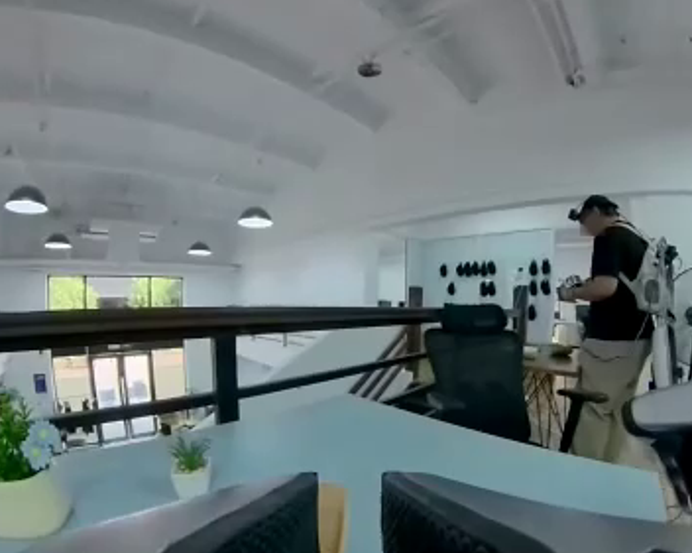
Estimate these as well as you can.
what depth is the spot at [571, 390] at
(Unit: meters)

Maybe 0.930 meters.

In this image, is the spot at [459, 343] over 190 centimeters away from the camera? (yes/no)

No

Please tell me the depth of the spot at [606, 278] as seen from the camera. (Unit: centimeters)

Maybe 117.9 centimeters.

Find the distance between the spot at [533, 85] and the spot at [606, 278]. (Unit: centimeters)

Straight line: 283.3 centimeters.

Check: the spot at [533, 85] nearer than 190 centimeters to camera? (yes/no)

No

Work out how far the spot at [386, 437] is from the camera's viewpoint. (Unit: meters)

The spot at [386, 437] sits about 0.559 meters away.

